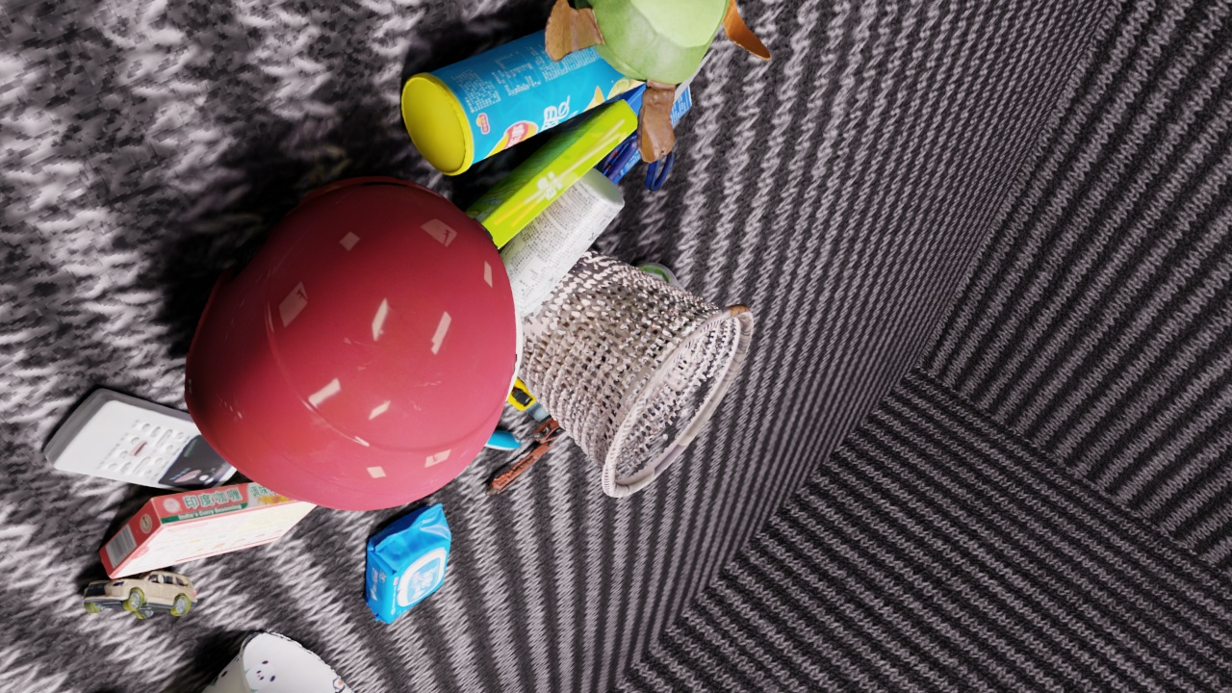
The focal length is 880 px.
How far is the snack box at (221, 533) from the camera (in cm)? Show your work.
Opposite edges: (99, 554), (315, 504)
Actual size ≈ 17.7 cm
Size in the image = sqrt((315 - 99)^2 + (554 - 504)^2) = 222 px
Distance = focal length * actual size / size in the image = 880 * 17.7 / 222 = 70.2 cm
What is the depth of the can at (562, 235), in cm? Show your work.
Opposite edges: (618, 187), (515, 309)
Actual size ≈ 14.4 cm
Size in the image = sqrt((618 - 515)^2 + (309 - 187)^2) = 160 px
Distance = focal length * actual size / size in the image = 880 * 14.4 / 160 = 79.2 cm
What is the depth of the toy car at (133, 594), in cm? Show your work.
Opposite edges: (83, 600), (196, 591)
Actual size ≈ 8.9 cm
Size in the image = sqrt((196 - 83)^2 + (600 - 591)^2) = 113 px
Distance = focal length * actual size / size in the image = 880 * 8.9 / 113 = 69.3 cm
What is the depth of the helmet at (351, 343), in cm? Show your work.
Opposite edges: (187, 352), (517, 352)
Actual size ≈ 21.6 cm
Size in the image = 517 - 187 = 330 px
Distance = focal length * actual size / size in the image = 880 * 21.6 / 330 = 57.6 cm
